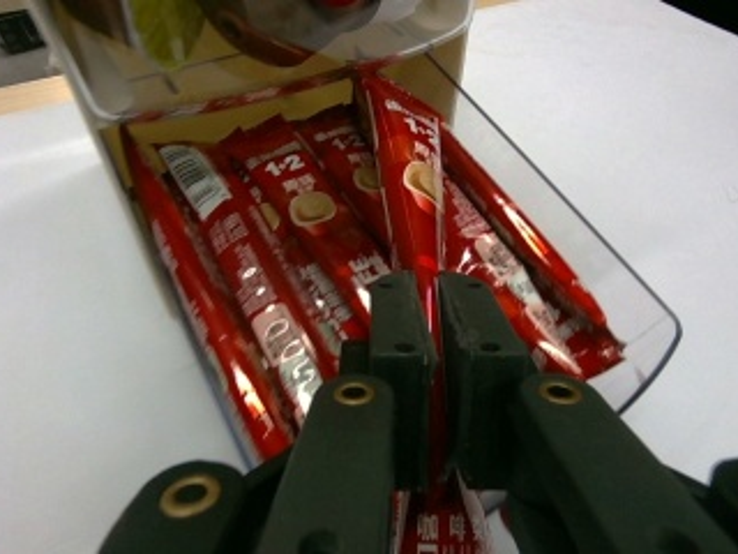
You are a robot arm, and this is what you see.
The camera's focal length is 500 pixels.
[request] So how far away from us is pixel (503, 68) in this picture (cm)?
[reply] 36.6 cm.
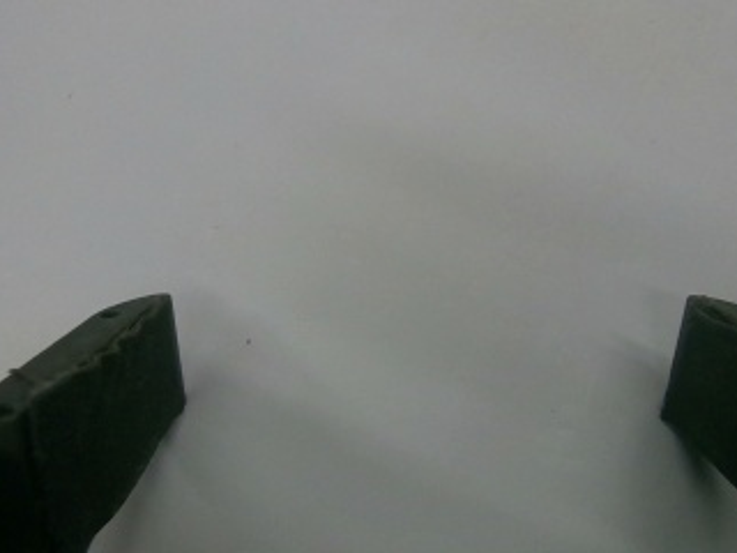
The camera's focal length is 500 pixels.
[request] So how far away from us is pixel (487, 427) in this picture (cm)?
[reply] 12.5 cm.
